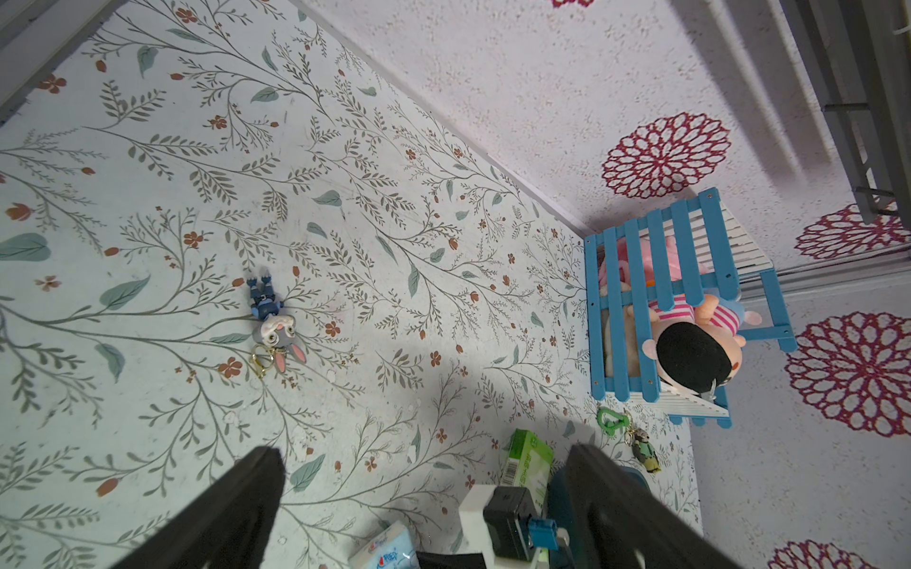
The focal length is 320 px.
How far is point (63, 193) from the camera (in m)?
0.231
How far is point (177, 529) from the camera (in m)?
0.062
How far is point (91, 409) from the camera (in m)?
0.211
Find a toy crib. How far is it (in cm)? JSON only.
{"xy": [716, 245], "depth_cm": 46.7}
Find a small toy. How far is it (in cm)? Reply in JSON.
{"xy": [273, 336], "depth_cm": 26.4}
